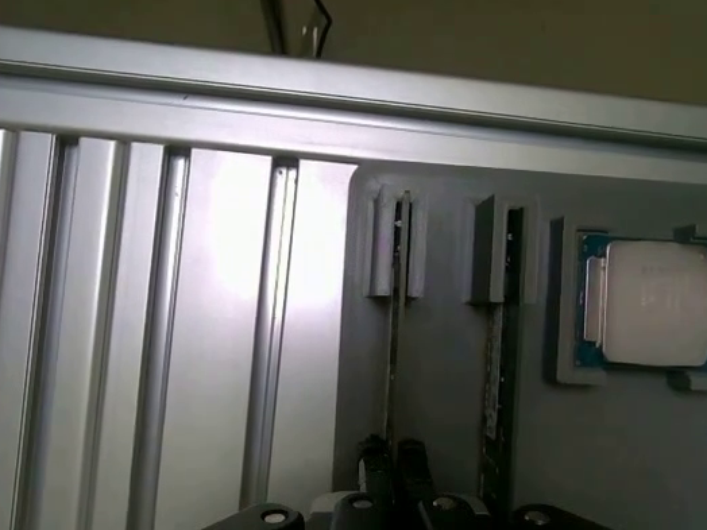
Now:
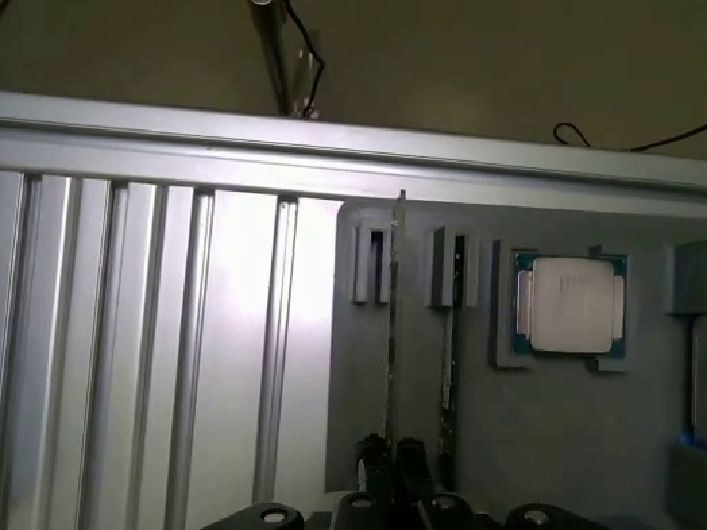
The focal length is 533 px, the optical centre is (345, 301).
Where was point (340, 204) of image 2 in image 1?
[353, 169]
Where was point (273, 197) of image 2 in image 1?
[266, 159]
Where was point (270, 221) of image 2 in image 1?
[263, 190]
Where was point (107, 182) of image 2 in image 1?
[51, 137]
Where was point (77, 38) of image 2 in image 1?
[71, 14]
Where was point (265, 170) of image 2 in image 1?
[257, 124]
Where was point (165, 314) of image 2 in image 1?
[125, 307]
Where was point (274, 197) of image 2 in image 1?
[268, 159]
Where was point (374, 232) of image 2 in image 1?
[398, 205]
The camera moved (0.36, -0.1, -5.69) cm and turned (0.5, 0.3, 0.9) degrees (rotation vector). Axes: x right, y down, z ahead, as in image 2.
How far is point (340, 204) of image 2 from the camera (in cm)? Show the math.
In image 1: (353, 169)
Lens distortion: small
With the camera's turn undone = (353, 169) rotated by (-0.5, -0.3, -0.9) degrees = (348, 174)
Parallax in y = 174 - 204 = -30 px
Pixels from centre = 174 - 301 = -127 px
Depth = (focal length × move down - pixels from centre × move ahead) / parallax = (533 × (-0.1) - (-127) × (-5.69)) / (-30) = (-53.3 - 722.63) / (-30) = -775.93 / (-30) = 25.9 cm
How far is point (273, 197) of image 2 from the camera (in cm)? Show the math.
In image 1: (266, 159)
Lens distortion: small
With the camera's turn undone = (266, 159) rotated by (-0.5, -0.3, -0.9) degrees = (261, 165)
Parallax in y = 165 - 197 = -32 px
Pixels from centre = 165 - 301 = -136 px
Depth = (focal length × move down - pixels from centre × move ahead) / parallax = (533 × (-0.1) - (-136) × (-5.69)) / (-32) = (-53.3 - 773.84) / (-32) = -827.14 / (-32) = 25.8 cm
